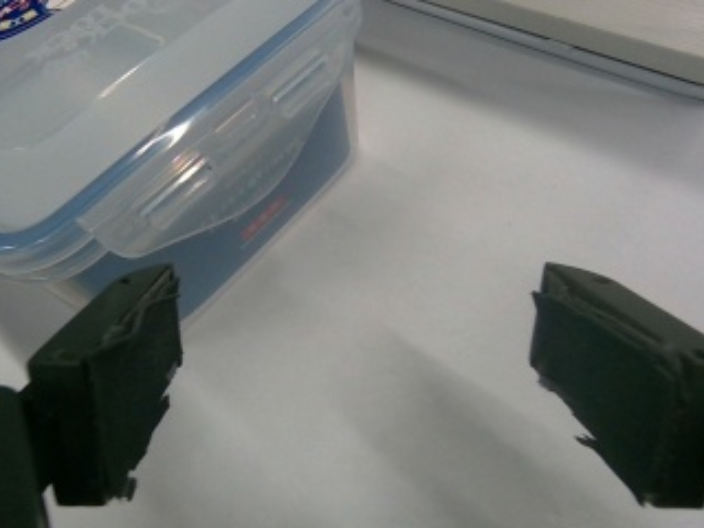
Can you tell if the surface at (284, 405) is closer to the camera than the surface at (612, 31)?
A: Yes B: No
A
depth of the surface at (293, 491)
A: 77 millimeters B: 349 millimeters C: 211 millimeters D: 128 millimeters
D
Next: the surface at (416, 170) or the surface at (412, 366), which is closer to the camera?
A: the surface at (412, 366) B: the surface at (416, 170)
A
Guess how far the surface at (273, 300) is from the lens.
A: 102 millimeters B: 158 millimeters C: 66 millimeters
B
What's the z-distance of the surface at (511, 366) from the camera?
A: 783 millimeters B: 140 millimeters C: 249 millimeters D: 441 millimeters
B
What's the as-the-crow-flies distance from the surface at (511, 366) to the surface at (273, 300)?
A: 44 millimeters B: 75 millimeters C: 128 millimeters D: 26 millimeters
B
